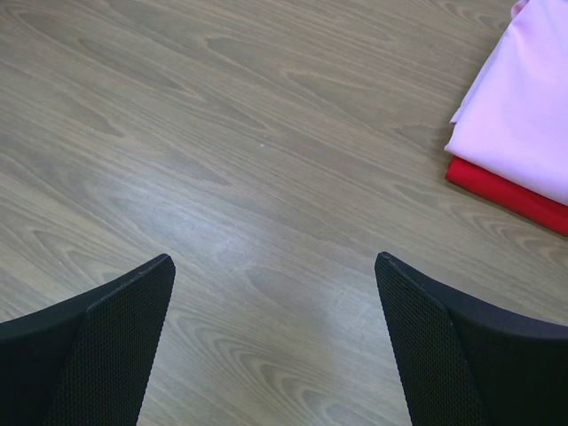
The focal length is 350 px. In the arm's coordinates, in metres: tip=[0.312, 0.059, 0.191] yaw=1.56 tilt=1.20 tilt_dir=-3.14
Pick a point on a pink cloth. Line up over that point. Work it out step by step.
Pink cloth: pixel (511, 115)
Where the gripper would land: (287, 299)
Error right in the picture ≈ 0.204 m
Error up in the picture ≈ 0.151 m
Picture right, in the arm's axes = (cos(yaw), sin(yaw)) = (cos(1.56), sin(1.56)) = (0.011, 1.000)
Picture up, in the arm's axes = (-sin(yaw), cos(yaw)) = (-1.000, 0.011)
Move = error right × picture right + error up × picture up = 0.204 × (0.011, 1.000) + 0.151 × (-1.000, 0.011) = (-0.149, 0.206) m
Goal = tip + move = (0.312, 0.059) + (-0.149, 0.206) = (0.163, 0.265) m
Distance to move = √((-0.149)² + 0.206²) = 0.254 m
Lined up to begin with (within 0.02 m)? 0.254 ≥ 0.02, so no
